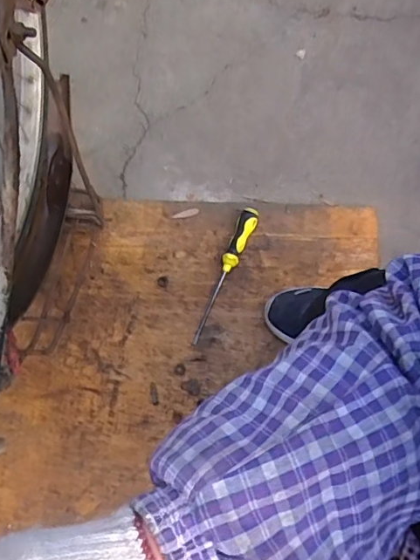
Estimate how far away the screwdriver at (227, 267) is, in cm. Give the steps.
Edge pixels: (256, 210), (191, 342)
Actual size parallel to the image plane: about 25.0 cm
Size in pixels = sqrt((256 - 191)^2 + (342 - 210)^2) = 147 px
Focal length: about 510 px
Depth = focal length * actual size / size in pixels = 510 * 25.0 / 147 = 86.7 cm
